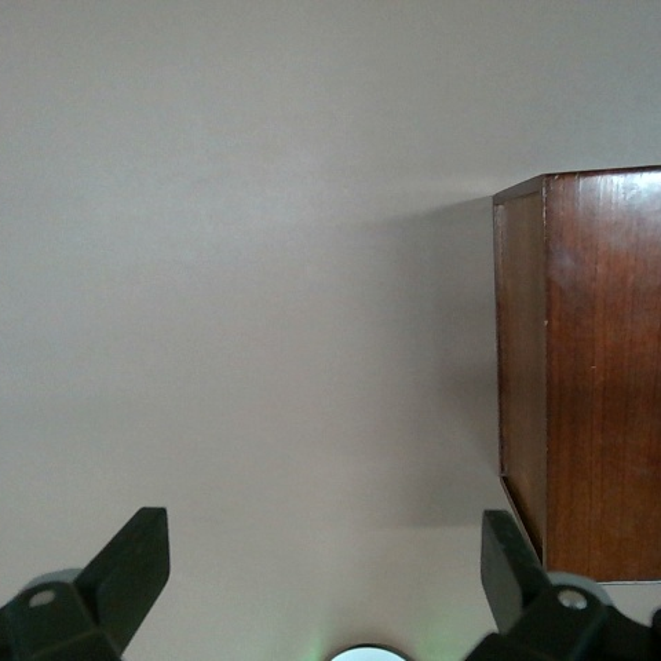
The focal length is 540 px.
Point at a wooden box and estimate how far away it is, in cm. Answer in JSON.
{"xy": [657, 373], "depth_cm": 41.8}
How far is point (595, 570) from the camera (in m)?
0.451
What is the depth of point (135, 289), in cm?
64.9
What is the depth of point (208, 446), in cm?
68.0
